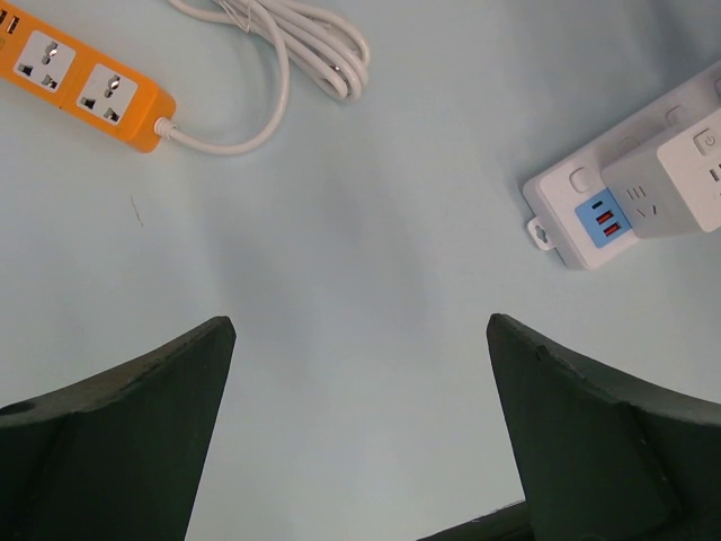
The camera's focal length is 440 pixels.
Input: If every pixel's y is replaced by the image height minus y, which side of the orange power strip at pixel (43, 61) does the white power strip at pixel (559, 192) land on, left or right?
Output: Right.
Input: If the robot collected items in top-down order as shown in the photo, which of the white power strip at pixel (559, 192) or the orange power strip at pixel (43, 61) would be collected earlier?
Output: The orange power strip.
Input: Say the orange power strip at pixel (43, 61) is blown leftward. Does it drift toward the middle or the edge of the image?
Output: The edge.
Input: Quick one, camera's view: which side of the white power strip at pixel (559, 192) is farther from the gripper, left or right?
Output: Right.
